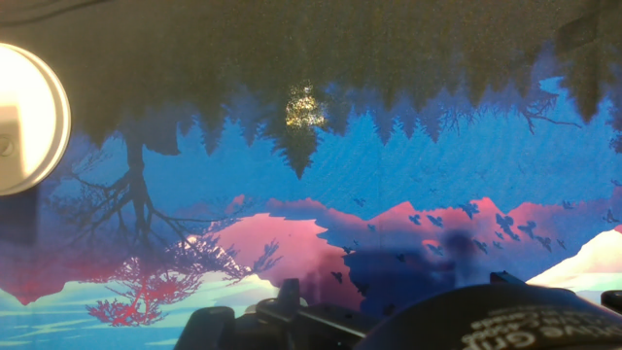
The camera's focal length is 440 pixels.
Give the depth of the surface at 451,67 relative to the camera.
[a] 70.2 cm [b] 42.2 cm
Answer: b
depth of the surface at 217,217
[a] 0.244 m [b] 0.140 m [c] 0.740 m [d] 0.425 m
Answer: d
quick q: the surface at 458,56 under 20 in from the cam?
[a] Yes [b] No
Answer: a
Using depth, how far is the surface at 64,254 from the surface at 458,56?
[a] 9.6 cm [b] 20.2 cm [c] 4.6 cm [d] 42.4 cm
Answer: d
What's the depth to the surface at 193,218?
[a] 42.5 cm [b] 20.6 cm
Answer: a
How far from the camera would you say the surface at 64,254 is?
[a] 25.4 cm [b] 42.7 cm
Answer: b
